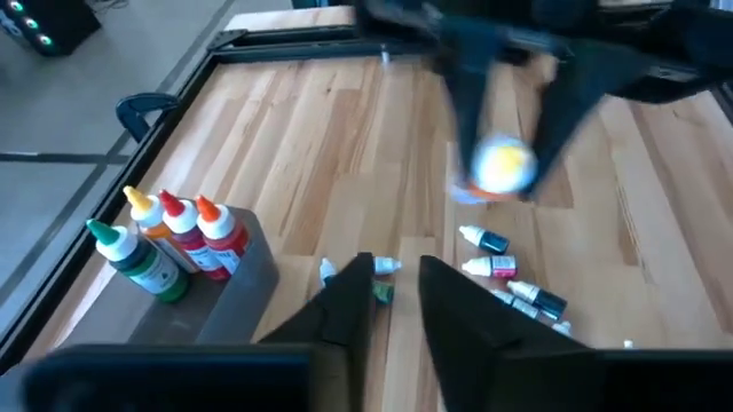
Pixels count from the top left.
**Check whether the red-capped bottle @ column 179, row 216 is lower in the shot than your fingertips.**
no

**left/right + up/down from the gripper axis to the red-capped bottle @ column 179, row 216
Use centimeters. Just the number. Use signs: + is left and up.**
(+17.3, -5.9)

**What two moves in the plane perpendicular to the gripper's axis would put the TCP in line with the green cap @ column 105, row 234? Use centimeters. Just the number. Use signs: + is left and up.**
(+22.7, -6.7)

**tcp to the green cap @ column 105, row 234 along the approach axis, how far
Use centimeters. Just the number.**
17.9

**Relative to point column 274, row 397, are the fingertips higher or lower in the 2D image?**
higher

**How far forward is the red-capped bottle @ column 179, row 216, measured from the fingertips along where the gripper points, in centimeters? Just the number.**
19.7

